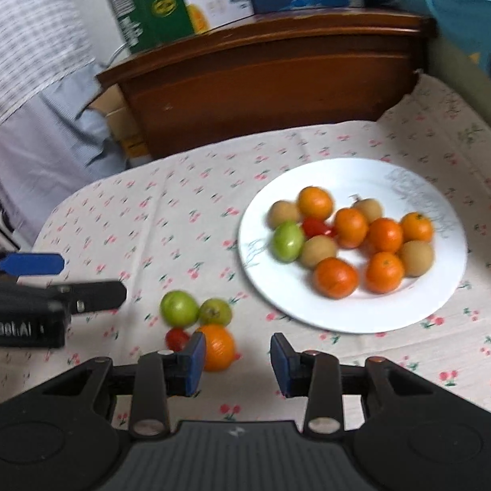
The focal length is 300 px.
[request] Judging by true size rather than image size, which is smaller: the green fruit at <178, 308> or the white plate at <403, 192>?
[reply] green fruit
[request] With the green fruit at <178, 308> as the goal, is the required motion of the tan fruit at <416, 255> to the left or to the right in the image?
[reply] left
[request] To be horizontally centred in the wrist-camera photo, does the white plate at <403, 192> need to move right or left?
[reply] left
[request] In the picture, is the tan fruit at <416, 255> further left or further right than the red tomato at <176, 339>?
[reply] right
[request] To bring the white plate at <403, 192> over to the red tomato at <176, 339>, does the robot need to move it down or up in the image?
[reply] down
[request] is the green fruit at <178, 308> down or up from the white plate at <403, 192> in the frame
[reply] down
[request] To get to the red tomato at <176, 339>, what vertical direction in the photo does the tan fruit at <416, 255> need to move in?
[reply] down
